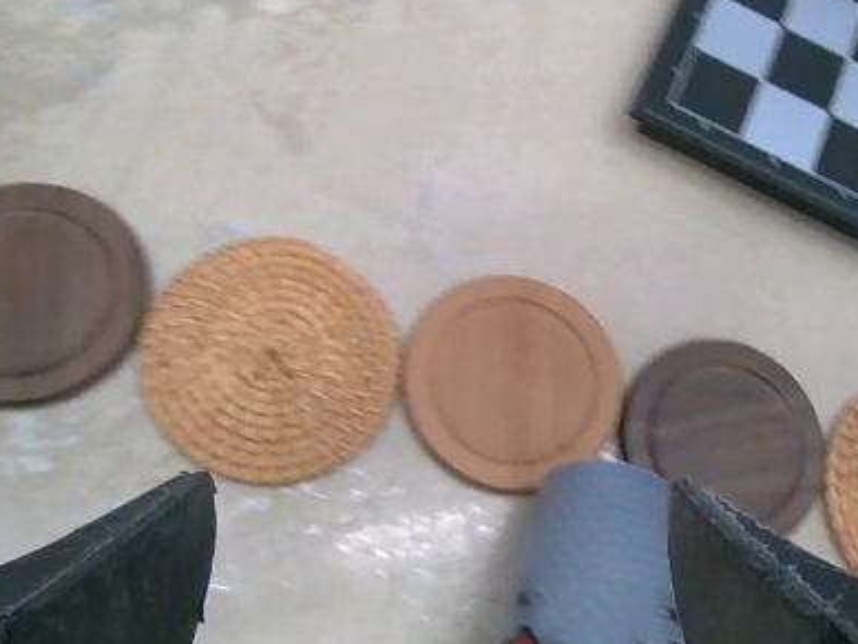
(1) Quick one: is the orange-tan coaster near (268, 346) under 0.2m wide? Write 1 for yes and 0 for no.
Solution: 1
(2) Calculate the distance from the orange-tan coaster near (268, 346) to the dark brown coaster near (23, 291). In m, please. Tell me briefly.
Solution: Somewhere around 0.093m.
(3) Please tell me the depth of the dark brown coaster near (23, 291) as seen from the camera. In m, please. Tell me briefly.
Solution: 0.323m from the camera.
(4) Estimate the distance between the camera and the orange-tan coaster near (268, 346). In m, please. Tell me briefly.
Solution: Roughly 0.334m.
